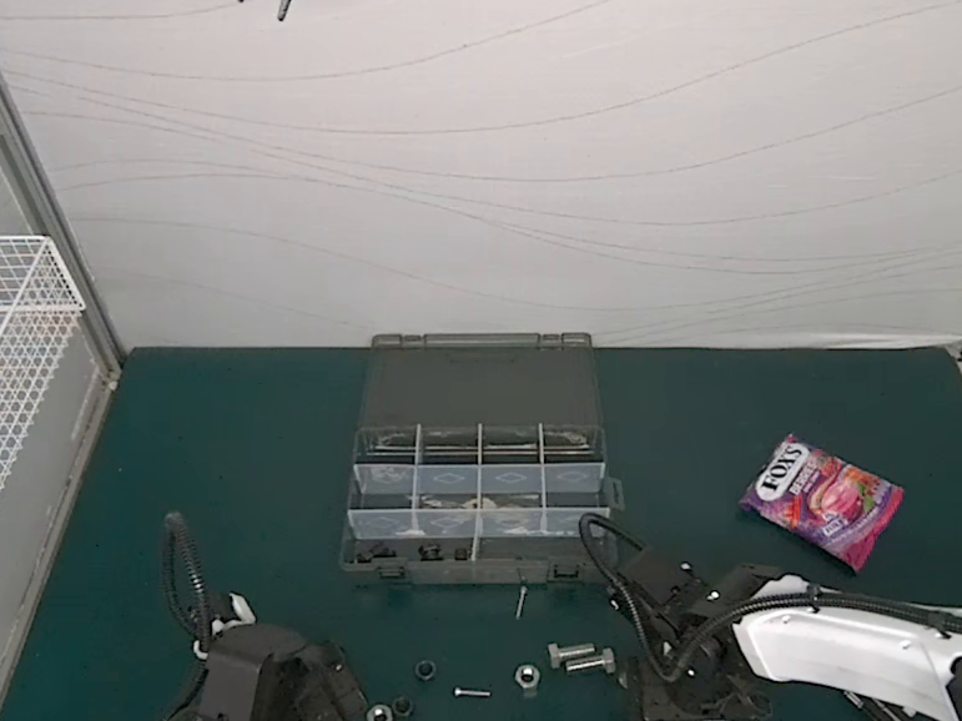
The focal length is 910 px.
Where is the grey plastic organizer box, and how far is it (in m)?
(474, 458), 1.072 m
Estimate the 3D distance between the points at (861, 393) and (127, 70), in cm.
97.8
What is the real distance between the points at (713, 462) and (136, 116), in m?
0.76
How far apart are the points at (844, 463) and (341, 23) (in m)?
0.75
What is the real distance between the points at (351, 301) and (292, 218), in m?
0.14
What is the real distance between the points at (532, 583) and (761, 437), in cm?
35.1
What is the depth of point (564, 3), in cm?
90.8
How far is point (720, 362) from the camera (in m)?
1.21
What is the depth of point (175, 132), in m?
1.02
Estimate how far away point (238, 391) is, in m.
1.24
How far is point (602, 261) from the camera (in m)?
1.17
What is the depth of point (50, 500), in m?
1.13
